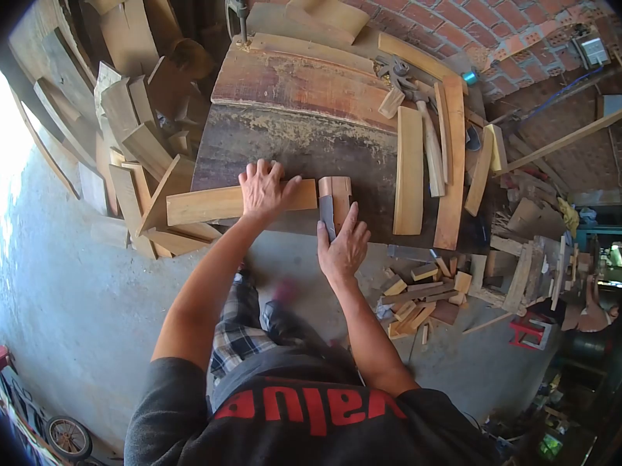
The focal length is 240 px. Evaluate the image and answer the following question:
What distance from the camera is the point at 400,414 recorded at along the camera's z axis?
0.687 ft

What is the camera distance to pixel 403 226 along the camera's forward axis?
0.544 meters

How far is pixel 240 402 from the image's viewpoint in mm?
193

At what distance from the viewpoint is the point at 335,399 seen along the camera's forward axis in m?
0.233

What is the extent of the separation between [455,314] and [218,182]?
1.707m

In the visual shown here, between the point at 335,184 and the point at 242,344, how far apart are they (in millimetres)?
413

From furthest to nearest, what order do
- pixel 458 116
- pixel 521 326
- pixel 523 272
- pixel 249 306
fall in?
pixel 521 326, pixel 523 272, pixel 249 306, pixel 458 116

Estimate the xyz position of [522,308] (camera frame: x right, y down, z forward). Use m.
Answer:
(1.313, 0.477, 1.000)

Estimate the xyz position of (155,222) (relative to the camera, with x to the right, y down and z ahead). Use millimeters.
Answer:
(-565, -38, 738)

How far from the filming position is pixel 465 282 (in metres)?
1.359

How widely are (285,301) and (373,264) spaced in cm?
55.1

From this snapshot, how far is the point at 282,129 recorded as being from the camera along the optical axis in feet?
1.622

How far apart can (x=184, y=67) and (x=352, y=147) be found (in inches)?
31.96

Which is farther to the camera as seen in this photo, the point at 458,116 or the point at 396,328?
the point at 396,328

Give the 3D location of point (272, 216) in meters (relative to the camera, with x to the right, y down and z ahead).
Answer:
(-0.070, -0.030, 0.436)

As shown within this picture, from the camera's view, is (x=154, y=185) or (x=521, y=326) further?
(x=521, y=326)

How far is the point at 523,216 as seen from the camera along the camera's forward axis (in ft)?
4.063

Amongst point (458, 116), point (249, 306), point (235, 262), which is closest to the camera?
point (235, 262)

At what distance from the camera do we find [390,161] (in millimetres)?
554

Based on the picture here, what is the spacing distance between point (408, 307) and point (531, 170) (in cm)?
153.2

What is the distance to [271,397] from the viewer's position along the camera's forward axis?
0.212m

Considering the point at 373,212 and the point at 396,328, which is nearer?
the point at 373,212

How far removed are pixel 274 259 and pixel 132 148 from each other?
922 millimetres
